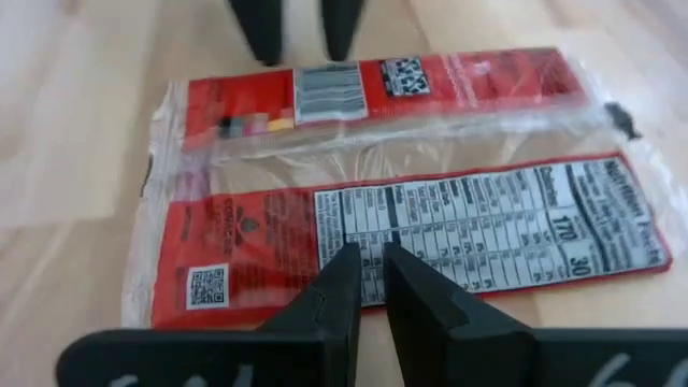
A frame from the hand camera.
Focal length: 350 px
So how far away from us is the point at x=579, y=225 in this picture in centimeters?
11.8 centimeters.
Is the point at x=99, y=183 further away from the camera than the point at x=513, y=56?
No.
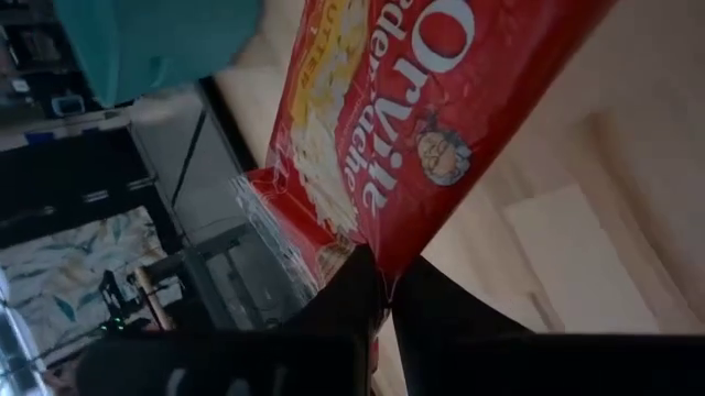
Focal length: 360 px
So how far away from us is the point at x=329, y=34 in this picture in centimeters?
10.2 centimeters.
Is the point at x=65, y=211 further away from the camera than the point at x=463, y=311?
Yes.
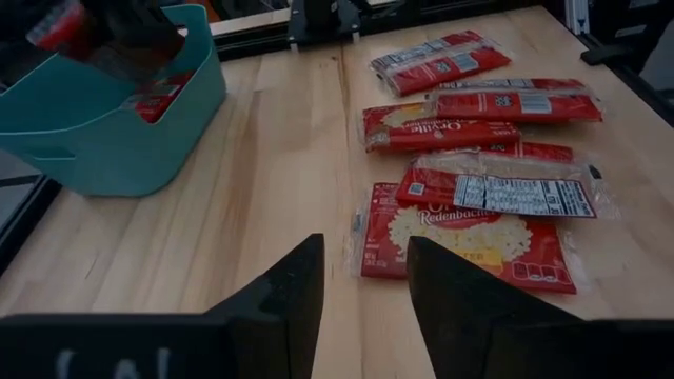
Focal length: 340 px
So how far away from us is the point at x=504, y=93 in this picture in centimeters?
37.5 centimeters.
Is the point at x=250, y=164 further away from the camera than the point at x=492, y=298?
Yes.
